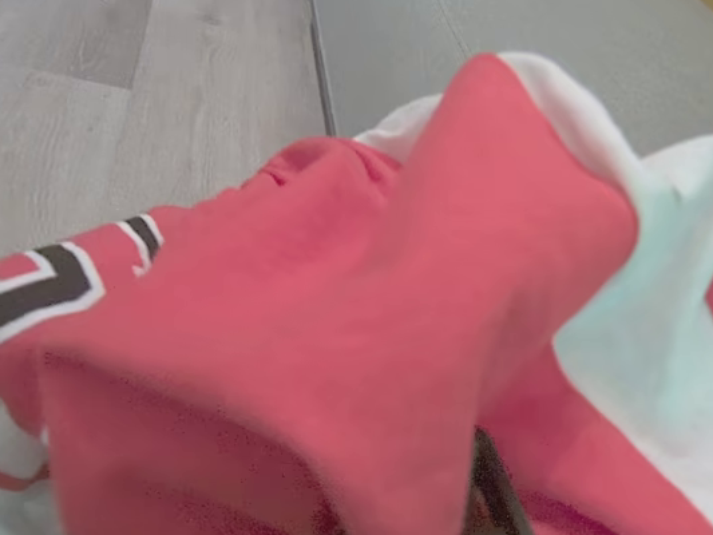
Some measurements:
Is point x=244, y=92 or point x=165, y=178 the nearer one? point x=165, y=178
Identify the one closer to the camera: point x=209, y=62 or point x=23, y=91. point x=23, y=91
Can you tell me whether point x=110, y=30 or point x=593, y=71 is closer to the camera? point x=593, y=71
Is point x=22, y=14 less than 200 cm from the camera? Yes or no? yes
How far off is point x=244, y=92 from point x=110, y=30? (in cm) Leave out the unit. 24.6
